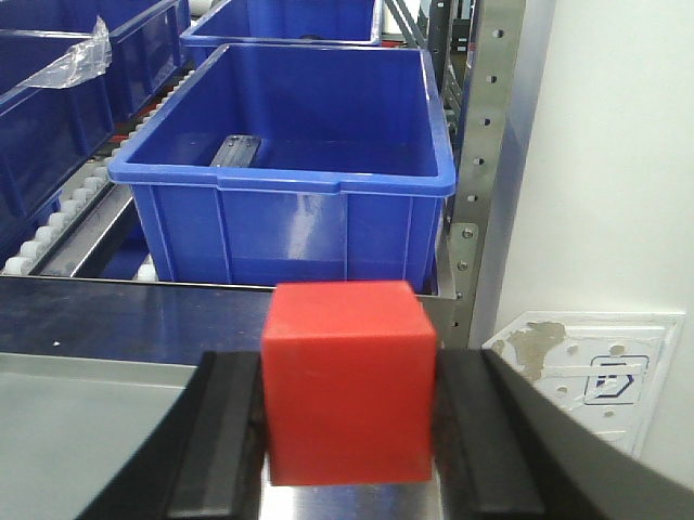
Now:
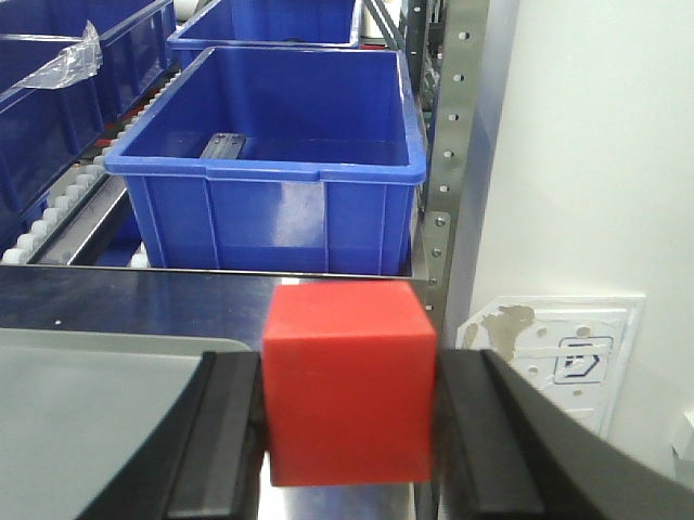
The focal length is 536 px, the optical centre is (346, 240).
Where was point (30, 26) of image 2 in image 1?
[41, 22]
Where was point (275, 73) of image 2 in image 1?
[293, 72]
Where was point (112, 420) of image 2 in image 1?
[109, 463]
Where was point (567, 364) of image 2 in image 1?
[599, 384]
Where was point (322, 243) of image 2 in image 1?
[341, 256]
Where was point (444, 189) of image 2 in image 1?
[471, 198]
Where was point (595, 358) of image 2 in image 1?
[629, 378]
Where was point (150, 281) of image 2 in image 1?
[157, 296]
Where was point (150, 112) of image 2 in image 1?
[160, 113]
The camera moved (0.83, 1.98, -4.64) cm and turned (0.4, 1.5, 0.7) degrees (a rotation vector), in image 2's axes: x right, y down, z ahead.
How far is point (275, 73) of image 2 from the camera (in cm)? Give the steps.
Match in image 1: (293, 72)
Lens distortion: small
Corrected for the turn = (293, 72) rotated by (-0.4, -1.5, -0.7) degrees = (277, 76)
Shift in y = 76 - 73 = 3 px, too small to triangulate
Depth by eye ~ 94.0 cm
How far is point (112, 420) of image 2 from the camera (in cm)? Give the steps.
Match in image 1: (109, 463)
Lens distortion: small
Corrected for the turn = (109, 463) rotated by (-0.4, -1.5, -0.7) degrees = (94, 473)
Shift in y = 473 - 420 = 53 px
Pixels from centre = 473 - 240 = 233 px
Depth = (focal length * move down - pixels from centre * move ahead) / shift = (536 * 1.98 - 233 * (-4.64)) / 53 = (1061.28 - (-1081.12)) / 53 = 2142.4 / 53 = 40.4 cm
